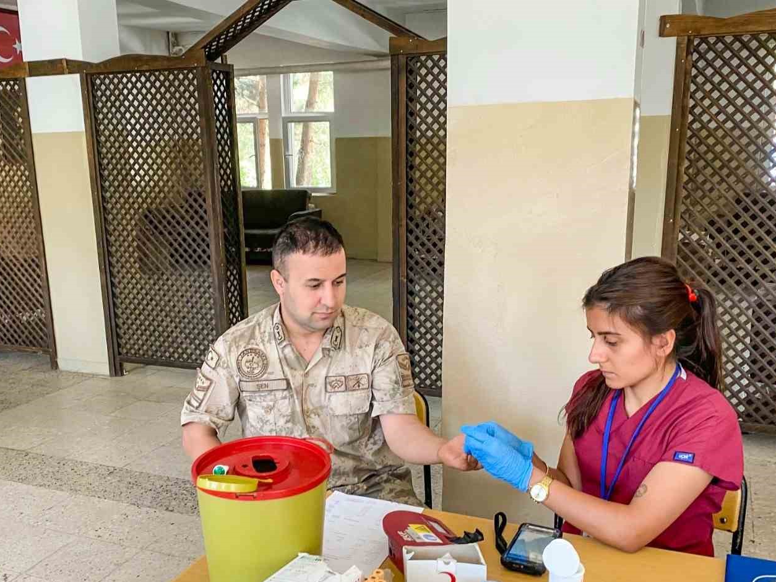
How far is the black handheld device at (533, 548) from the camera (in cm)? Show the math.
Opposite edges: (541, 525), (519, 573)
True span ~ 9.1 cm
Apparent span = sqrt((541 - 519)**2 + (573 - 525)**2) = 53 px
Focal length ~ 790 px
Distance from the camera = focal length * true span / apparent span = 790 * 9.1 / 53 = 135.6 cm
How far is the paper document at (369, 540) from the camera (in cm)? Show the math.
Opposite edges: (327, 496), (420, 512)
True span ~ 18.3 cm
Apparent span = sqrt((420 - 327)**2 + (512 - 496)**2) = 94 px
Distance from the camera = focal length * true span / apparent span = 790 * 18.3 / 94 = 153.8 cm
